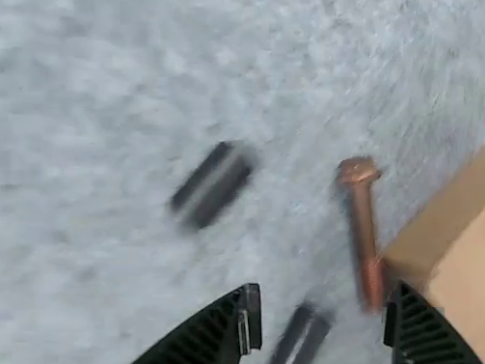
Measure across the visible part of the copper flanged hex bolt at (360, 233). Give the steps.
Real span ~ 6.5 cm
Edges: (359, 156), (361, 291)
Span in the image = sqrt((361 - 359)**2 + (291 - 156)**2) = 135 px
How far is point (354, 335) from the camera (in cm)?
21.4
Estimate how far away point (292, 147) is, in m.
0.19
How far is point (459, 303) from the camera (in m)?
0.22
